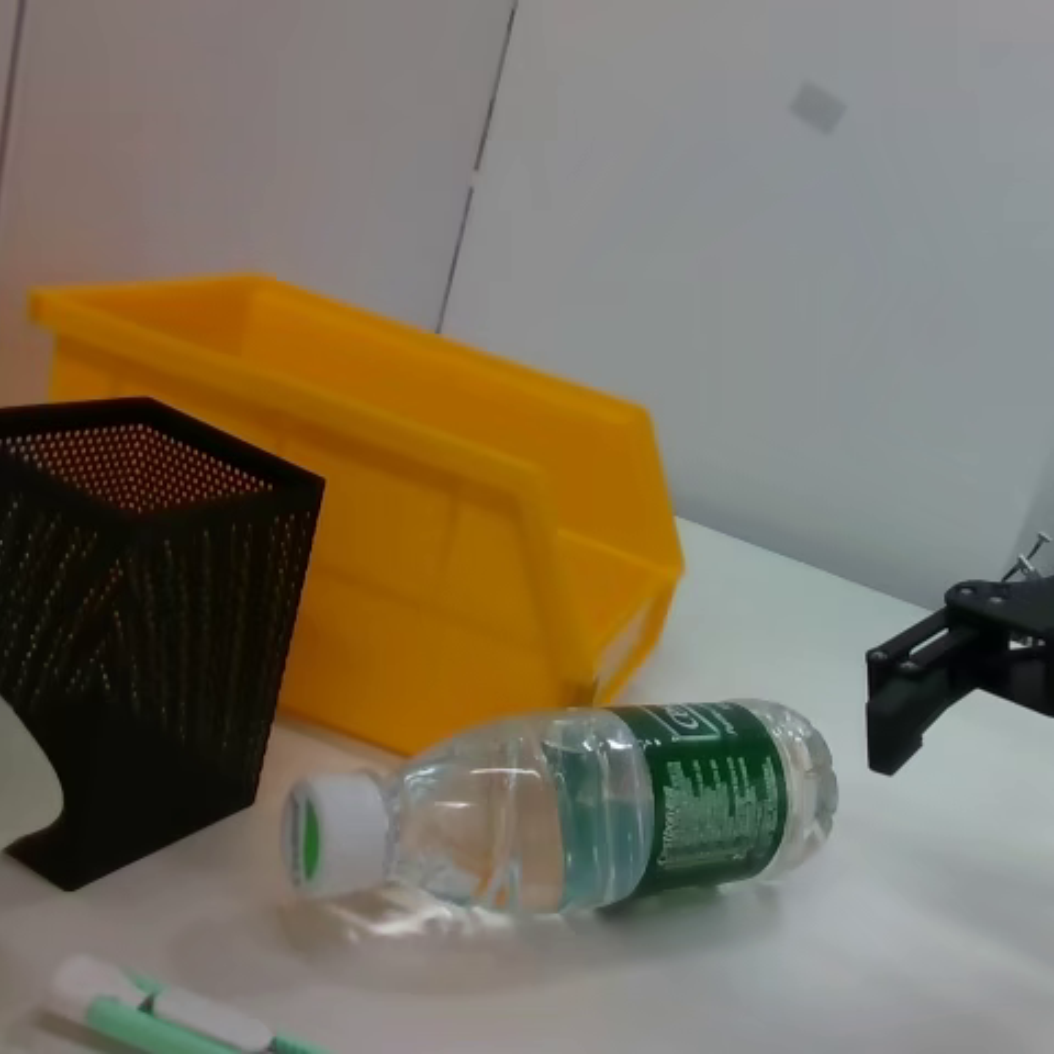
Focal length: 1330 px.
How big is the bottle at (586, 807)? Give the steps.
Physical size ≈ 17.5 cm
Opposite edges: (283, 842), (835, 780)
Size in pixels = sqrt((835 - 283)^2 + (842 - 780)^2) = 555 px
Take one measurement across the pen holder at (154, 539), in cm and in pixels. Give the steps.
Physical size ≈ 13.0 cm
Opposite edges: (159, 405), (159, 848)
Size in pixels = 848 - 405 = 443 px
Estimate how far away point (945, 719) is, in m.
0.654
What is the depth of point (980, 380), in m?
0.824
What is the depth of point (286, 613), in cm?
38.9
